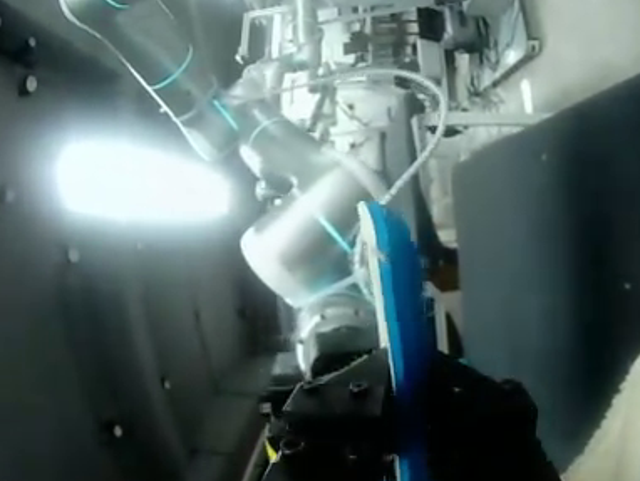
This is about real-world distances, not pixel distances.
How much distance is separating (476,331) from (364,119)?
3.762 metres

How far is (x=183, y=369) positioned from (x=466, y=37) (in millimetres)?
4050

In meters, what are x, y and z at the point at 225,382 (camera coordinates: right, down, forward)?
(-1.435, 1.991, 4.661)

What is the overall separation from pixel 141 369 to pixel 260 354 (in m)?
3.075

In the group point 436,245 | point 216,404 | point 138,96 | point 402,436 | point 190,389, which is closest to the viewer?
point 402,436

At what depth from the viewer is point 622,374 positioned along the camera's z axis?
0.172 meters

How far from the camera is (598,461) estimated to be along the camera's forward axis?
0.396 ft

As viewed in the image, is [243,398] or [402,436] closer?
[402,436]

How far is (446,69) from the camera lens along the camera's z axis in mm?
2709

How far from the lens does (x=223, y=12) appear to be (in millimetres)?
4498

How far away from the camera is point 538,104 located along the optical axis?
1.376 meters

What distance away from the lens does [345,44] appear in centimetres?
332.3

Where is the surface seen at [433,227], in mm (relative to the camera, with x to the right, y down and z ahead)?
(401, -47, 1214)

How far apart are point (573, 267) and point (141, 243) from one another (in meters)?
3.564

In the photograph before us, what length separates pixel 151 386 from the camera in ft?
9.743

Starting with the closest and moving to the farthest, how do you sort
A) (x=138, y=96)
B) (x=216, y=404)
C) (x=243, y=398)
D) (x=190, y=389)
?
1. (x=138, y=96)
2. (x=190, y=389)
3. (x=216, y=404)
4. (x=243, y=398)

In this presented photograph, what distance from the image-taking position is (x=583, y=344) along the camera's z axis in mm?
227

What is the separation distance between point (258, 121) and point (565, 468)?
600 mm

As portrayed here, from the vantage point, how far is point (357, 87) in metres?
3.895

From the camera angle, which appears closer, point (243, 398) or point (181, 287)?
point (181, 287)

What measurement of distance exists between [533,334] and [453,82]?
283.4cm

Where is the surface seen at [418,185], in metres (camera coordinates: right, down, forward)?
(0.337, -0.192, 1.183)
